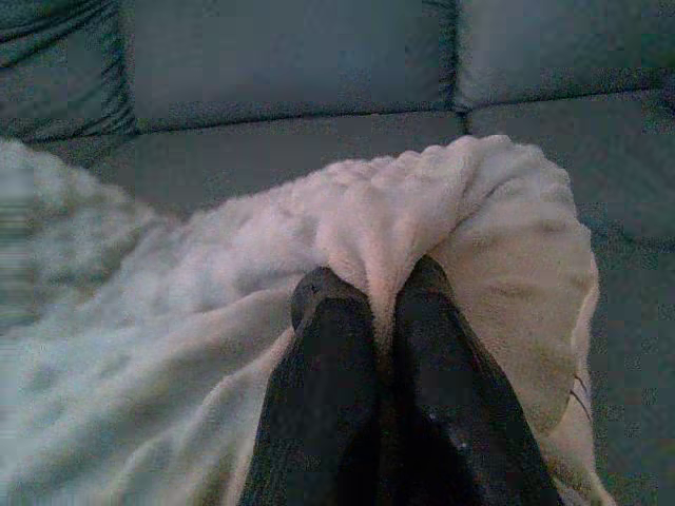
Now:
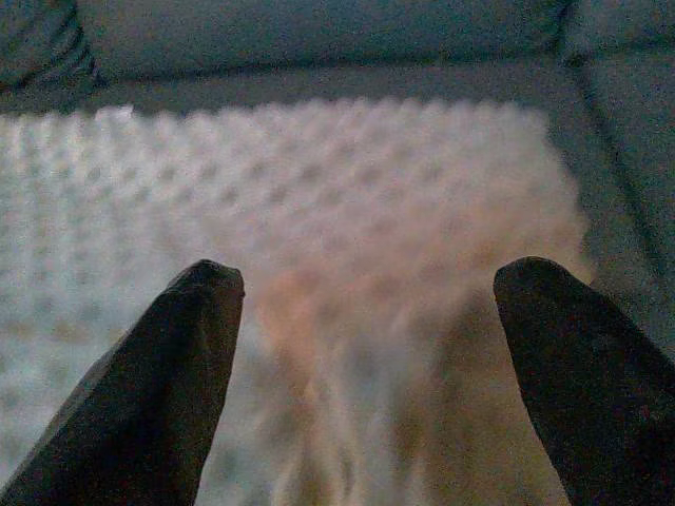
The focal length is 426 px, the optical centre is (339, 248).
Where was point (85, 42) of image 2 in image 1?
[130, 100]
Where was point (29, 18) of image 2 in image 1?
[90, 87]
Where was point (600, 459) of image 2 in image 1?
on the gripper
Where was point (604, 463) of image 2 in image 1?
on the gripper
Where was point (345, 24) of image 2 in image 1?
[311, 96]
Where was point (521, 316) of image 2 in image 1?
on the gripper
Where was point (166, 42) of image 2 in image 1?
[190, 104]
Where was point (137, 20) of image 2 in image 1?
[171, 90]
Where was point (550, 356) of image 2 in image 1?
on the gripper
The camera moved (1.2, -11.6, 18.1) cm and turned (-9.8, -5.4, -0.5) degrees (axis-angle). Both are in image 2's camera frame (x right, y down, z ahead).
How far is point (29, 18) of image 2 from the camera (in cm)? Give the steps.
Same point in image 1: (90, 87)
Lens distortion: small
Without the rotation = (90, 87) rotated by (9.8, 5.4, 0.5) degrees = (125, 6)
Shift in x = 125 - 29 = 96 px
Pixels from centre = 125 - 339 = -214 px
Depth = (focal length · move right - pixels from centre · move ahead) / shift = (426 · 1.2 - (-214) · 18.1) / 96 = (511.2 - (-3873.4)) / 96 = 4384.6 / 96 = 45.7 cm
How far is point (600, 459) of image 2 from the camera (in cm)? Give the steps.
Same point in image 1: it moves with the camera, so can't triangulate
Estimated depth ≈ 6.5 cm
